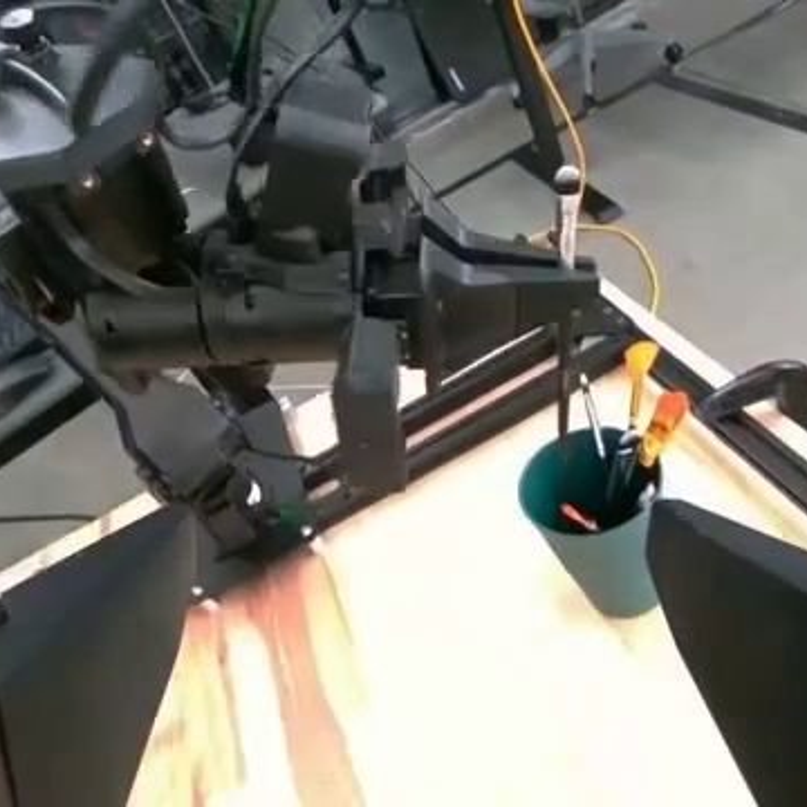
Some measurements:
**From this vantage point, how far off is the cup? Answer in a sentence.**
The camera is separated from the cup by 45 cm.

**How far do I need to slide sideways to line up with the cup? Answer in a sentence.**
To be in line with the cup, the fingertips should slide 11 cm to the right.

